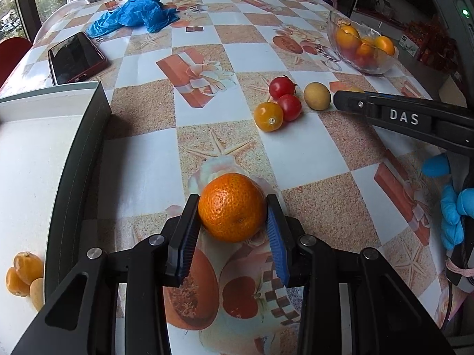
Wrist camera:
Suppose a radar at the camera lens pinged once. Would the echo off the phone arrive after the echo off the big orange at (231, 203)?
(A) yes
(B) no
A
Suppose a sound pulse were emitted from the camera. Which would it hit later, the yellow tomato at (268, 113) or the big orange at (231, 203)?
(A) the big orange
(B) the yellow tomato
B
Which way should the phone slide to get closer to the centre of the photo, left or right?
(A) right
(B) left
A
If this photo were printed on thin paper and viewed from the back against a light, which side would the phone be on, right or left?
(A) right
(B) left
A
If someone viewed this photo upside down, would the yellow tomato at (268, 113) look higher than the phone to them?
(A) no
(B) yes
B
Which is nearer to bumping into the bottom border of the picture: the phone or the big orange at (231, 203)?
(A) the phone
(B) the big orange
B
